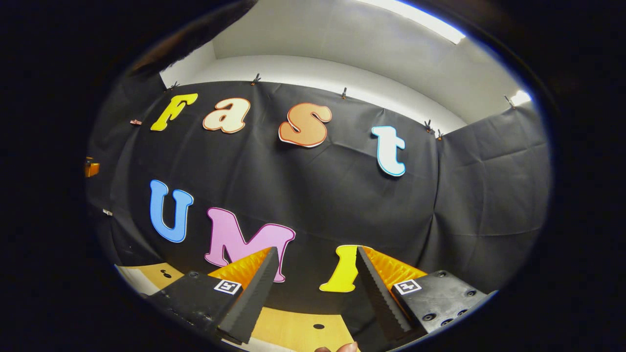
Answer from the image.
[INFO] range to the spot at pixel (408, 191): 61.5 cm.
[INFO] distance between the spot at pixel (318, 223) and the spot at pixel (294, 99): 63.5 cm.
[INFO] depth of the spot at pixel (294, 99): 65.5 cm.
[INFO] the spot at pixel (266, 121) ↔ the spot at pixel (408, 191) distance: 72.5 cm.
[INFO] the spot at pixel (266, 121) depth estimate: 62.6 cm.
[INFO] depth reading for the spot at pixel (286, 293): 50.9 cm.
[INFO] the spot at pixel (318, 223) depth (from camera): 55.7 cm.
